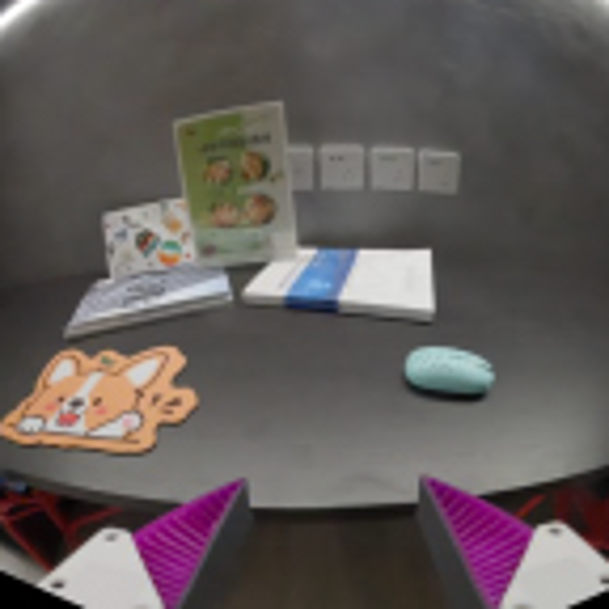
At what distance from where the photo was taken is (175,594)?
7.3 centimetres

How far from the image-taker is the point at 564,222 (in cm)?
73.2

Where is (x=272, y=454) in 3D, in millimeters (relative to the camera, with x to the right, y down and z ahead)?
(-31, 137, 322)

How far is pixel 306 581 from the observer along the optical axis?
3.206 ft

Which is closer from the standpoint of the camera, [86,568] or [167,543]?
[86,568]

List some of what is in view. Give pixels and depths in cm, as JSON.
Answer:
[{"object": "worktop", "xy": [488, 454], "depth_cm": 29.9}, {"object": "mouse", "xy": [450, 370], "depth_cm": 37.8}]

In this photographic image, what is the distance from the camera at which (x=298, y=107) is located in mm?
674

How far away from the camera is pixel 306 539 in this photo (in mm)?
1134

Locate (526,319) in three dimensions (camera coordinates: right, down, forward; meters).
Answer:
(0.359, 0.016, 0.524)

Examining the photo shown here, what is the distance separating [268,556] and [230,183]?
3.846 ft

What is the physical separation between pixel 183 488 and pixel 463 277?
616 millimetres

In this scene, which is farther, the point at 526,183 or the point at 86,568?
the point at 526,183

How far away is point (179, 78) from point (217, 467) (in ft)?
2.434

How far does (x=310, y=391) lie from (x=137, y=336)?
29.7 centimetres

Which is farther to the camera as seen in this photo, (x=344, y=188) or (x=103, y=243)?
(x=103, y=243)

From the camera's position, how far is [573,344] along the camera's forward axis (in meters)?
0.452

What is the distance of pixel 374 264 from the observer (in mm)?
665

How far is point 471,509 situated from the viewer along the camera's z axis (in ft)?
0.363
